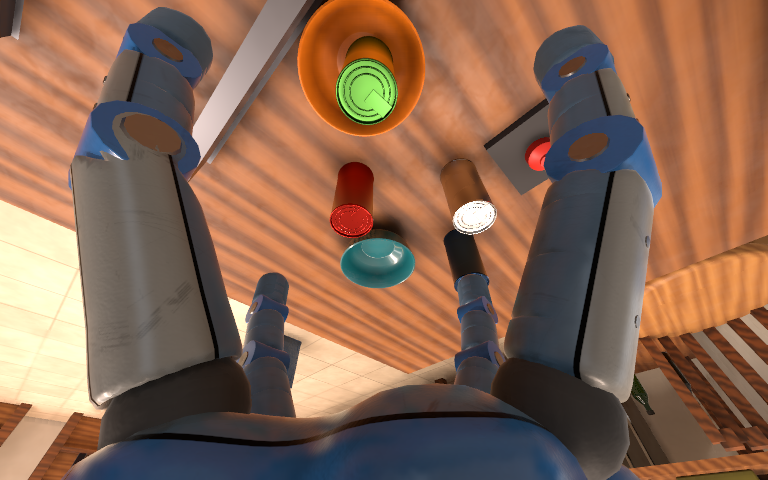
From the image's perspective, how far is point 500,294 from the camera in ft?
2.251

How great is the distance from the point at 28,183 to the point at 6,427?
505.4 centimetres

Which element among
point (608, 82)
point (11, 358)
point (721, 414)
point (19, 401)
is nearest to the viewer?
point (608, 82)

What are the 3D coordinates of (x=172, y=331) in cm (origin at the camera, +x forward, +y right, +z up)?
(4.2, -3.1, -1.3)

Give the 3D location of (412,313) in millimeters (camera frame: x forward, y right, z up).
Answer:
(737, 73, -187)

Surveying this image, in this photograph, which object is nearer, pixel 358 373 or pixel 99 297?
pixel 99 297

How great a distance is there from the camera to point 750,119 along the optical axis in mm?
407

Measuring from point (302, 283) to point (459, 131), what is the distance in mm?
449

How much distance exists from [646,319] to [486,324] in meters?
1.693

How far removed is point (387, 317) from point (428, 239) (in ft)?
0.943

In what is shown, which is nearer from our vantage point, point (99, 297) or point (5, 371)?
point (99, 297)

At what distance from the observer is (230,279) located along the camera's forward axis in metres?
0.631

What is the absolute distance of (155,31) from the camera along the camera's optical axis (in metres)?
0.074

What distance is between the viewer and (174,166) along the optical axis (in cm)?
5.6

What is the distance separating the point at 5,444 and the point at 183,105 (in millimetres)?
6206

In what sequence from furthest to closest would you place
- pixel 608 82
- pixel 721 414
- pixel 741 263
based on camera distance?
pixel 721 414
pixel 741 263
pixel 608 82

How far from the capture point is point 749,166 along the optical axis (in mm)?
459

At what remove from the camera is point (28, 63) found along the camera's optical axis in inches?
13.63

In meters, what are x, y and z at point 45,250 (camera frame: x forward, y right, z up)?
(1.675, -1.963, -0.061)

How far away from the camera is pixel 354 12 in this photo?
11.93 inches

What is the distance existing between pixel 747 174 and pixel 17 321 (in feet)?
12.610

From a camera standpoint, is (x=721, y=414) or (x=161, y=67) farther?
(x=721, y=414)

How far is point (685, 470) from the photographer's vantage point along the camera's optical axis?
1404 mm
